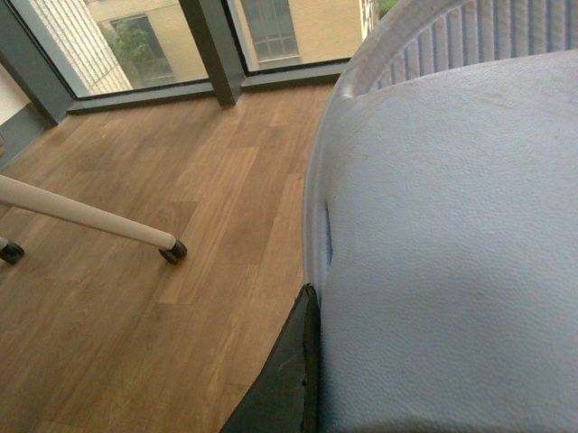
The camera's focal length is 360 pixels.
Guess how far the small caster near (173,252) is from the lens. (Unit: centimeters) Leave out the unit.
80.1

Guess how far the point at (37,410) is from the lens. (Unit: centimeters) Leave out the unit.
64.1

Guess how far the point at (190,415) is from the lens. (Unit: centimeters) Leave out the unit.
56.1

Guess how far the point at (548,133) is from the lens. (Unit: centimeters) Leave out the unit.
6.9

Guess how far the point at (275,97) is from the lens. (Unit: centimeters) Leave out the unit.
126.6

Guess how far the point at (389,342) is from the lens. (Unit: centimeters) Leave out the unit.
6.5

